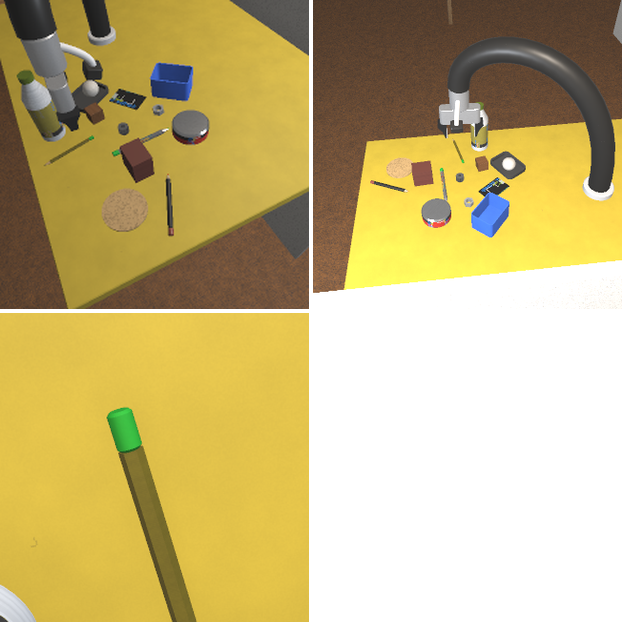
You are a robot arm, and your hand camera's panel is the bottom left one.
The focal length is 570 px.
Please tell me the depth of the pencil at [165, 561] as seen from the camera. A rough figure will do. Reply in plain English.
Estimated at 19 centimeters.
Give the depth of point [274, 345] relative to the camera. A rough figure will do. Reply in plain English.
Its depth is about 17 centimeters.
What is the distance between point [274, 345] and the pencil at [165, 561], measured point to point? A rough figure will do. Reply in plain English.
Roughly 8 centimeters.
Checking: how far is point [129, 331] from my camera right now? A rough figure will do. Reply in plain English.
Somewhere near 17 centimeters.
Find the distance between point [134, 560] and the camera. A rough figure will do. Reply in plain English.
Approximately 20 centimeters.
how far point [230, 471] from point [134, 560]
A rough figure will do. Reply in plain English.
Approximately 5 centimeters.
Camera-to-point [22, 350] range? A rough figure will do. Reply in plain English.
Close to 17 centimeters.
